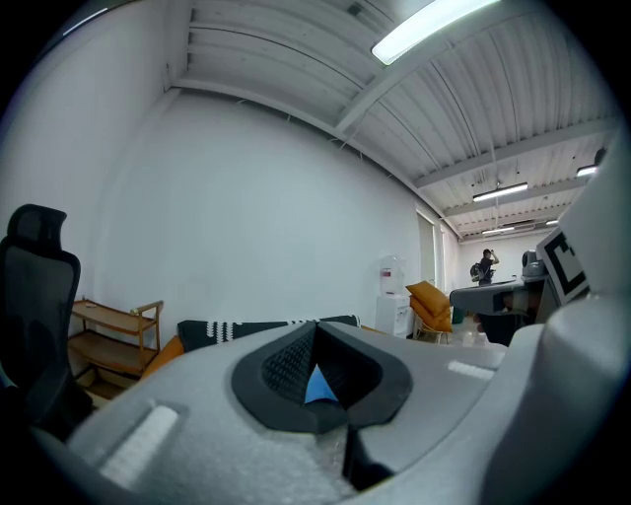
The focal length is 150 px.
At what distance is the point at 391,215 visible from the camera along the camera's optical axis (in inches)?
83.80

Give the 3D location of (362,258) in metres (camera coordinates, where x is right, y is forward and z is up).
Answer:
(0.533, 1.659, -0.081)

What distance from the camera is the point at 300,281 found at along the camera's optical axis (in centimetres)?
124.7

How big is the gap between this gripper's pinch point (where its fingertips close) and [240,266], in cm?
107.6

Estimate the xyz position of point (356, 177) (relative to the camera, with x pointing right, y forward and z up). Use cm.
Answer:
(53.8, 181.7, 99.6)

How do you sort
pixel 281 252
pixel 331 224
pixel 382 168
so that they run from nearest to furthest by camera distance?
pixel 281 252
pixel 331 224
pixel 382 168

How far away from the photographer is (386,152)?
6.554 feet

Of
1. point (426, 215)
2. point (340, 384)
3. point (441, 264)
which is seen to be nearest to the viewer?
point (340, 384)

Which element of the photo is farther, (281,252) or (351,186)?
(351,186)

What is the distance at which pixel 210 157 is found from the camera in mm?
969

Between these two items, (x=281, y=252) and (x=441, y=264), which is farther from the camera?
(x=441, y=264)

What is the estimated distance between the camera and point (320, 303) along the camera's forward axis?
1.32 m

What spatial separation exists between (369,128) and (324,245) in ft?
5.70

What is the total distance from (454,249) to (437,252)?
6.732ft

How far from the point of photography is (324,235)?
4.713 feet

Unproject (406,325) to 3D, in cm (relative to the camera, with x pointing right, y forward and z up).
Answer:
(110.8, 154.0, -90.7)

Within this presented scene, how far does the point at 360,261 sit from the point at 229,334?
1419 millimetres

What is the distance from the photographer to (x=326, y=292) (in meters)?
1.36

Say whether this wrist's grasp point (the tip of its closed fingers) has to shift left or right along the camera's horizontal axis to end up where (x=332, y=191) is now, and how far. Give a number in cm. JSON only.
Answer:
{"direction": "right", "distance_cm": 17.8}

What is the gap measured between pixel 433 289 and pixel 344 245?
1.36m

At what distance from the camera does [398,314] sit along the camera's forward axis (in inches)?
58.21

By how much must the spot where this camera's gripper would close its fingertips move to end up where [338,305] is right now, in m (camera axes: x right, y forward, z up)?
(0.218, 1.304, -0.477)

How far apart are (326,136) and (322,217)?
1.20 meters

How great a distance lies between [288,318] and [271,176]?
1.25m

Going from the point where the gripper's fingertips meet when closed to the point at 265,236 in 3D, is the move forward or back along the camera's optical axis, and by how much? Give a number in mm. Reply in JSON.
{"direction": "forward", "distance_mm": 1041}

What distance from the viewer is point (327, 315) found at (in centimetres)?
133.7

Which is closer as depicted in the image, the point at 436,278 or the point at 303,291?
the point at 303,291
